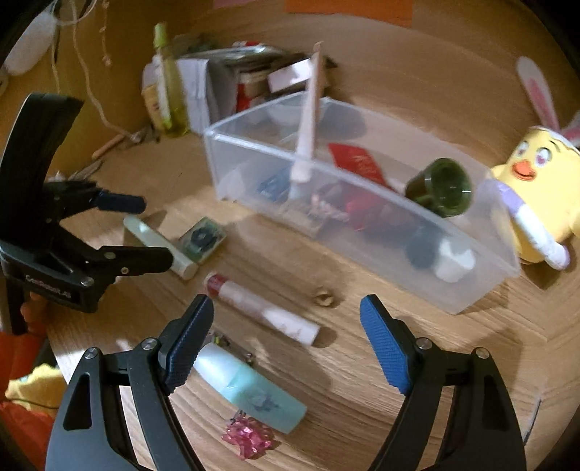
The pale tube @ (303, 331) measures 1.5 centimeters across.
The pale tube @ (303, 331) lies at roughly 12.7 centimeters from the camera.
